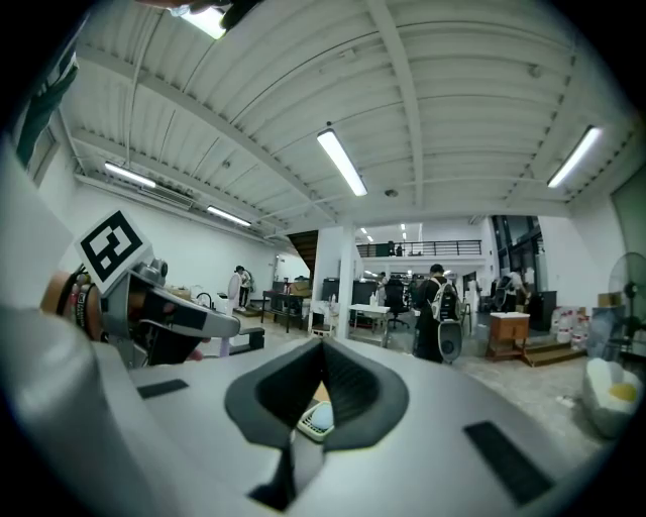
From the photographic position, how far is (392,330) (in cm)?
295.5

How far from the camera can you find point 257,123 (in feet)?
4.449

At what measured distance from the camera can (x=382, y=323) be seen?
10.485ft

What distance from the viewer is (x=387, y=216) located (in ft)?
9.904

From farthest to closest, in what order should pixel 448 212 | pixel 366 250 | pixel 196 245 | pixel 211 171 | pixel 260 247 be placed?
1. pixel 366 250
2. pixel 260 247
3. pixel 196 245
4. pixel 448 212
5. pixel 211 171

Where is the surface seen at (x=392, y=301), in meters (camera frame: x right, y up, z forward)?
(1.622, -0.996, 3.432)

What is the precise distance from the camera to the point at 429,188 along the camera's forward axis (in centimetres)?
218.9

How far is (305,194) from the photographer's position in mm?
2613

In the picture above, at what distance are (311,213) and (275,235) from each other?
1.510 m

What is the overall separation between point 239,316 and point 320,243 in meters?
3.132

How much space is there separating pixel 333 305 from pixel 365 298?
726 millimetres

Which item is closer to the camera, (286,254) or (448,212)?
(448,212)

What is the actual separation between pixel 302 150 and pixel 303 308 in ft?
10.737

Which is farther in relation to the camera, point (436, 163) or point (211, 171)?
point (211, 171)

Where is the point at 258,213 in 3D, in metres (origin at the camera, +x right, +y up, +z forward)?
(-1.668, 1.180, 3.592)

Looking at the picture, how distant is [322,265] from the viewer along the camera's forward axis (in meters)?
4.035

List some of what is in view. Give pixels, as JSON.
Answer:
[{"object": "soap dish", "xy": [316, 420]}]

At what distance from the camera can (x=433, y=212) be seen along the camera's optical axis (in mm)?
2525
